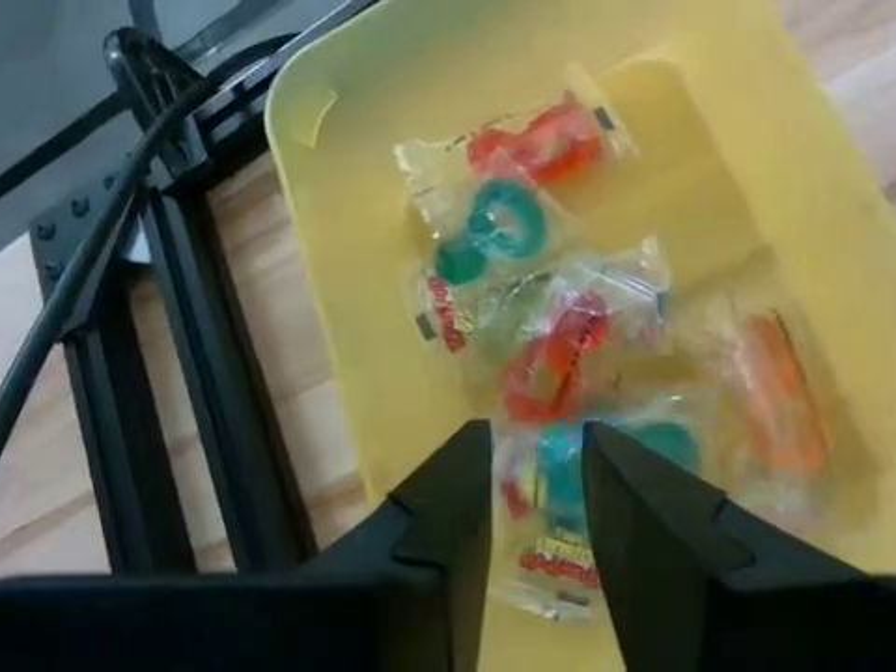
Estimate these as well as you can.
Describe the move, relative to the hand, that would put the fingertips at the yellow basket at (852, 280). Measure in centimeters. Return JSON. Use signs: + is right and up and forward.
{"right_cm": 9.6, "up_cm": 1.3, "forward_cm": 7.3}
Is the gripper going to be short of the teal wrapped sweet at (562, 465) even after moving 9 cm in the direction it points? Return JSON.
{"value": false}
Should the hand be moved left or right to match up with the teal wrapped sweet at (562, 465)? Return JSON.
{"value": "right"}
